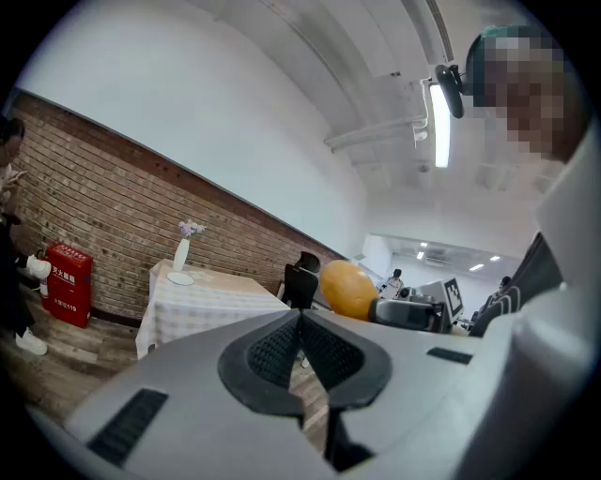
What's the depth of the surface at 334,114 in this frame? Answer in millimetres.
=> It's roughly 1639 millimetres from the lens.
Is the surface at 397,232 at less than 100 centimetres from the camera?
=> No
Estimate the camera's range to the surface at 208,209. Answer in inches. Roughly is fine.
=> The camera is 43 inches from the surface at 208,209.
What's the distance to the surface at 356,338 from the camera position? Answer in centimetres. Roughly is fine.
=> The camera is 6 centimetres from the surface at 356,338.
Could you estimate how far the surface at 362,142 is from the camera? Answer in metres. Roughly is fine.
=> Approximately 1.64 metres.
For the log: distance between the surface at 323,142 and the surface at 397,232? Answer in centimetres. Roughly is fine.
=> roughly 217 centimetres
